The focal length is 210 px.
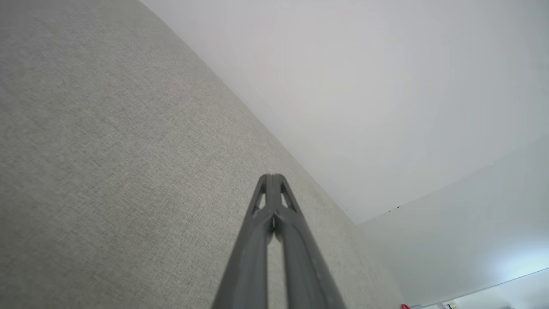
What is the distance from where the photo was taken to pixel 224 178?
260 millimetres

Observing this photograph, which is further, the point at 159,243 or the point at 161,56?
the point at 161,56

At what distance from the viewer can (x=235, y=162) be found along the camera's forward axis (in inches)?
11.59

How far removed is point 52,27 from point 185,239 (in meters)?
0.251

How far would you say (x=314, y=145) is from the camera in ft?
2.292

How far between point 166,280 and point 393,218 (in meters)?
0.917

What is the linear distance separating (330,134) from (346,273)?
16.25 inches

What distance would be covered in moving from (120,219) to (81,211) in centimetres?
2.5

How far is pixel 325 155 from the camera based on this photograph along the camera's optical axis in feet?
2.348

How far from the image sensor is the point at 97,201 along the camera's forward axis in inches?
5.95

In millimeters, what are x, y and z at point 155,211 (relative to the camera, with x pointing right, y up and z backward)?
(-100, -54, -178)

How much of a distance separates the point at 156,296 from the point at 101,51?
25.6 centimetres

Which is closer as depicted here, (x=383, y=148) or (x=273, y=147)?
(x=273, y=147)

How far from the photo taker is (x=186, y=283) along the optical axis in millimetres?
168

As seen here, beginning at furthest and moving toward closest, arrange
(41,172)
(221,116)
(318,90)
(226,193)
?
(318,90) → (221,116) → (226,193) → (41,172)

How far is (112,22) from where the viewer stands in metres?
0.277

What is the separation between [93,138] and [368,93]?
24.23 inches

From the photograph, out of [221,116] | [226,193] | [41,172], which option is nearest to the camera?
[41,172]

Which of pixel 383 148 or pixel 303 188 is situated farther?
pixel 383 148

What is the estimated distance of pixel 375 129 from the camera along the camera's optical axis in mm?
657

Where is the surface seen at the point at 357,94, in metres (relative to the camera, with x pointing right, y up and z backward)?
(0.239, 0.152, -0.602)

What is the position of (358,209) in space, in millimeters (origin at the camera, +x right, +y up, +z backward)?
(339, -247, -839)

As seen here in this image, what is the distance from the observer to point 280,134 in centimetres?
68.3
